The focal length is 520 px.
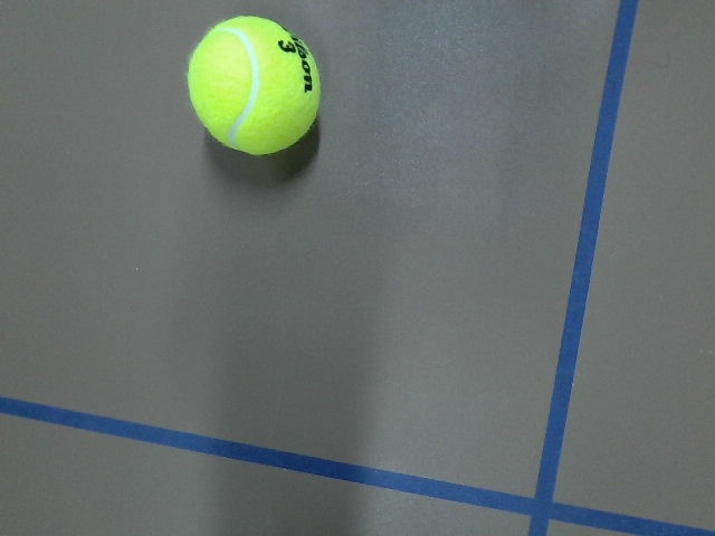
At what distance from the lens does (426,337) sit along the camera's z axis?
0.299 meters

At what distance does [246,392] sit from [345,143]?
6.26 inches

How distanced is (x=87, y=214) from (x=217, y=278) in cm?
9.0

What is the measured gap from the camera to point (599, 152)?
0.965ft

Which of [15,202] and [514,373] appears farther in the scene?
[15,202]

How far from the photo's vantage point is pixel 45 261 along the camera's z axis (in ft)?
1.035

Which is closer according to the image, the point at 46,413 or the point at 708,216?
the point at 708,216

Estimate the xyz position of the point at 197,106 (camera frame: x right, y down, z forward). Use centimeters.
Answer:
(-8.2, -8.1, 26.3)

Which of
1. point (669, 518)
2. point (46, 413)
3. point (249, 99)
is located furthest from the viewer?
point (46, 413)

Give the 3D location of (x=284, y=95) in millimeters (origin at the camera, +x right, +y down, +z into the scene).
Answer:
(-36, -83, 251)

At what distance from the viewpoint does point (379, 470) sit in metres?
0.300

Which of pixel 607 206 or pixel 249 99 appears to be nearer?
pixel 249 99

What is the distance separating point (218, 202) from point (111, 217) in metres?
0.067

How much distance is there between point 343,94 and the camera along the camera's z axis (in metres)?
0.304

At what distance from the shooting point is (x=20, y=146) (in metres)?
0.318

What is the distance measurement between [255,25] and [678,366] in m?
0.293

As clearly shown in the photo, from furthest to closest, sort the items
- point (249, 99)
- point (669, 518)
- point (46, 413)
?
1. point (46, 413)
2. point (669, 518)
3. point (249, 99)

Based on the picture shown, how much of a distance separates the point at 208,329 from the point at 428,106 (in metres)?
0.185

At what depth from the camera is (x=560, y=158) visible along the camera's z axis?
29.6 centimetres

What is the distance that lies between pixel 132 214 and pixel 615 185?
284 mm

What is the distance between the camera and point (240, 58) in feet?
0.805

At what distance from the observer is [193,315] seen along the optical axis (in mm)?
309

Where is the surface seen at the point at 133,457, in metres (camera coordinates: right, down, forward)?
(-0.135, 0.115, 0.310)
